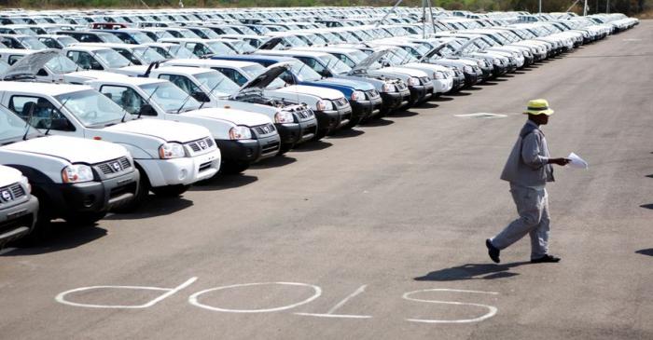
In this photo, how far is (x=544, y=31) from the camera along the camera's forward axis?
49.0 m

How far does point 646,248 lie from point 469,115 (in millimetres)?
13750

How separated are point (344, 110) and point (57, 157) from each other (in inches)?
356

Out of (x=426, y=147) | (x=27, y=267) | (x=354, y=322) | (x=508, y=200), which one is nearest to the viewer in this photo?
(x=354, y=322)

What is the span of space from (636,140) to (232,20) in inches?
1372

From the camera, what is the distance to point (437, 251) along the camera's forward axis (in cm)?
1006

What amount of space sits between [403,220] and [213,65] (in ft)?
25.9

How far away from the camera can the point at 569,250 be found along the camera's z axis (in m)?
9.99

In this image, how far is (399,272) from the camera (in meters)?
9.21

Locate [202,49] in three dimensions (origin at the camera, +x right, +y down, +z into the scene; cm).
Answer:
(-352, -343, 2692)

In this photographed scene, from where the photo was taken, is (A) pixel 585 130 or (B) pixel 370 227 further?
(A) pixel 585 130

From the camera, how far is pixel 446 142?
18.6m

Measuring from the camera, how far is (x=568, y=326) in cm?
746

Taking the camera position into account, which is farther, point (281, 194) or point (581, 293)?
point (281, 194)

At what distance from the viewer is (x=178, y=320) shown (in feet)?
25.6

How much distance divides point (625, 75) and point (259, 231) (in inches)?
1080

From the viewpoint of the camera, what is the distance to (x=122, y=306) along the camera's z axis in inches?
323

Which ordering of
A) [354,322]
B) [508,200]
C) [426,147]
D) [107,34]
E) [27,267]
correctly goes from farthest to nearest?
[107,34] → [426,147] → [508,200] → [27,267] → [354,322]

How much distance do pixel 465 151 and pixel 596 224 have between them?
632 cm

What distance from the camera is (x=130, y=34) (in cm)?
3008

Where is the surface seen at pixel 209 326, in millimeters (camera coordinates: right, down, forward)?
(-946, 1266, 7641)

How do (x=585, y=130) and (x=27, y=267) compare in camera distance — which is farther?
(x=585, y=130)

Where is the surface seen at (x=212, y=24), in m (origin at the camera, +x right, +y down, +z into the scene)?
(-4.82, -6.14, 39.88)
